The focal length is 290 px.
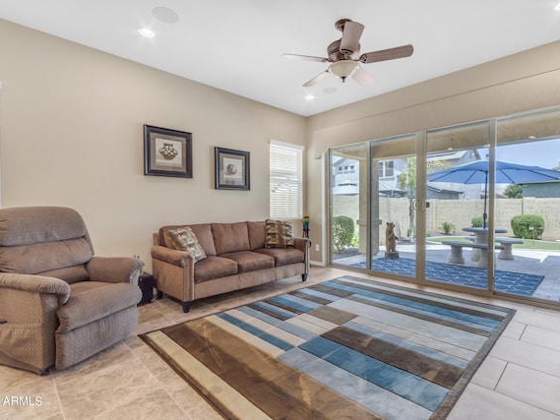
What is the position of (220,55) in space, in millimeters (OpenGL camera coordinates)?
(-684, 1800, -3440)

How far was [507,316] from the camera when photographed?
9.77ft

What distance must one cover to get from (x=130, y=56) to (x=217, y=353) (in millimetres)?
3422

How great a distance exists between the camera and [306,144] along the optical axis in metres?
5.73

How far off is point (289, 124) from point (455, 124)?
2731mm

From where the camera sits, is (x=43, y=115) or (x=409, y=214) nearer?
(x=43, y=115)

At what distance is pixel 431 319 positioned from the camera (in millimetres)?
2892

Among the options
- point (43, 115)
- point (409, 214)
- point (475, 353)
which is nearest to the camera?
point (475, 353)

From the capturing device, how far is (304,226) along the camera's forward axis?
5.58m

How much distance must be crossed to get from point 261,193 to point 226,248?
51.4 inches

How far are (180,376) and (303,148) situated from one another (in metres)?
4.49

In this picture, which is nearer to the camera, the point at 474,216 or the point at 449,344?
the point at 449,344

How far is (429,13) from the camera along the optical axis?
2.65 m

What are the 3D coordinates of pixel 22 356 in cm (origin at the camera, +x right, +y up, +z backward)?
(-173, -99, -202)

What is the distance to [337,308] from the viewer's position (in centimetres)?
321

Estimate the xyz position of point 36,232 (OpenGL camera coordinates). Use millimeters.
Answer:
(-2076, -194, -2562)

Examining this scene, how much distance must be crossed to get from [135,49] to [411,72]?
338 cm

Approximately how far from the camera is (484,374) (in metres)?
1.97

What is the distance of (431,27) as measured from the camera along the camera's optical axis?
284 centimetres

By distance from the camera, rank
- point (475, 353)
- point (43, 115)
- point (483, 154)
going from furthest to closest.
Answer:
point (483, 154)
point (43, 115)
point (475, 353)

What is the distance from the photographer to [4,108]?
2843 millimetres

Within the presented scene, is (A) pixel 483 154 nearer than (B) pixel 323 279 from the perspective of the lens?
Yes

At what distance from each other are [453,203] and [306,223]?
8.14 feet
